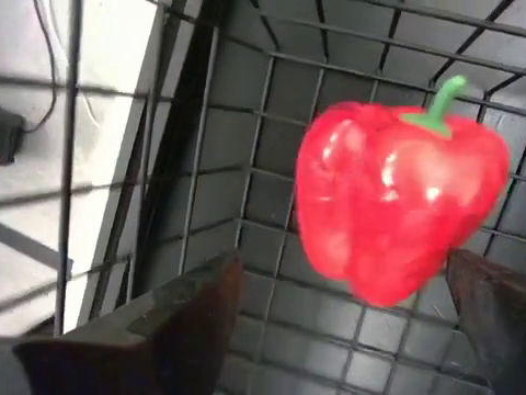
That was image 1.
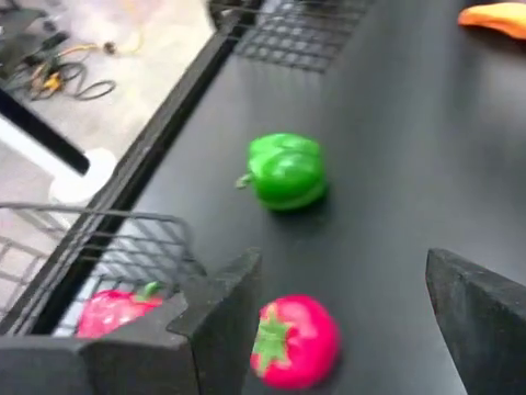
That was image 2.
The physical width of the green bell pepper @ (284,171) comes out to 7.4 cm.
